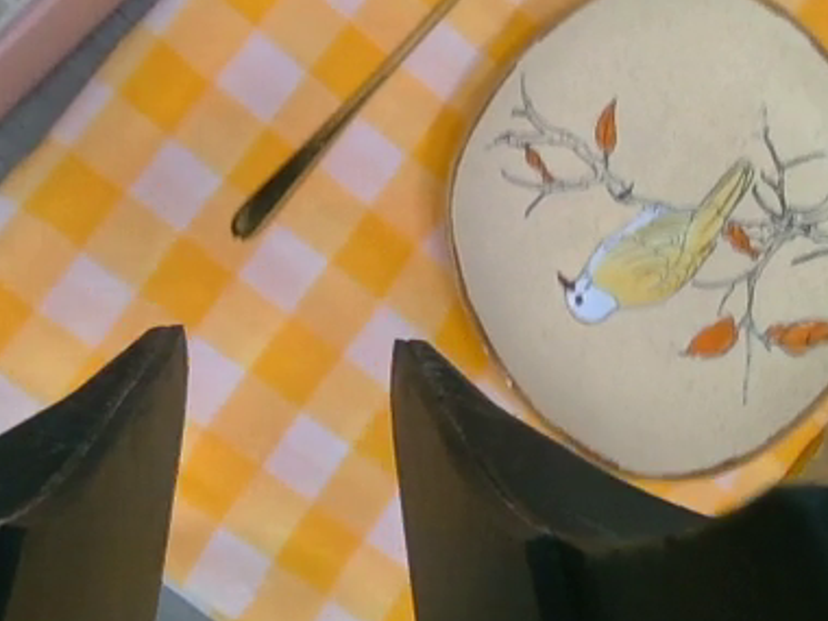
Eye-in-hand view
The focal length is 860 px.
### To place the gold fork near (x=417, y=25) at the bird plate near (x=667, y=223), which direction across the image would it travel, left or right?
Right

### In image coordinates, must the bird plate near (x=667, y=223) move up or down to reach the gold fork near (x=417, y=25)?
Up

